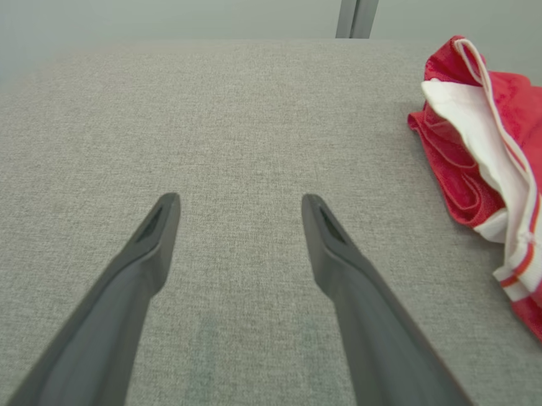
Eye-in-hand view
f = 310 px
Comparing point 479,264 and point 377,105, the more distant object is point 377,105.
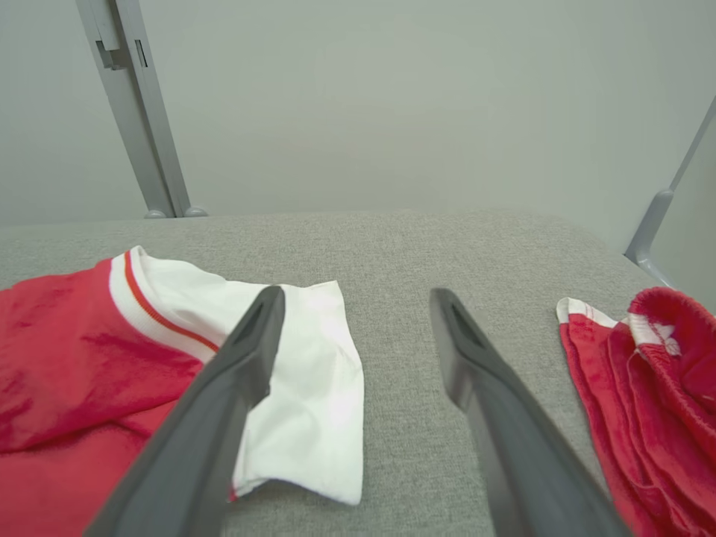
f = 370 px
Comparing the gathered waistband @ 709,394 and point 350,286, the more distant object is point 350,286.
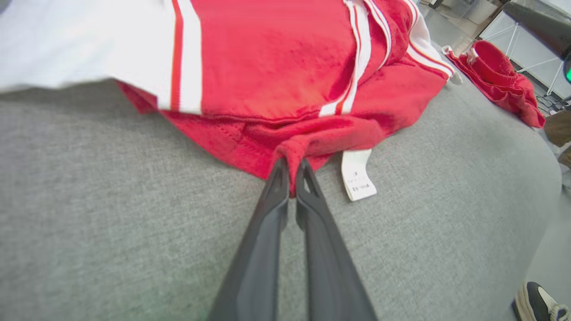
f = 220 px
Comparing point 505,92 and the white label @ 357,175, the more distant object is point 505,92.
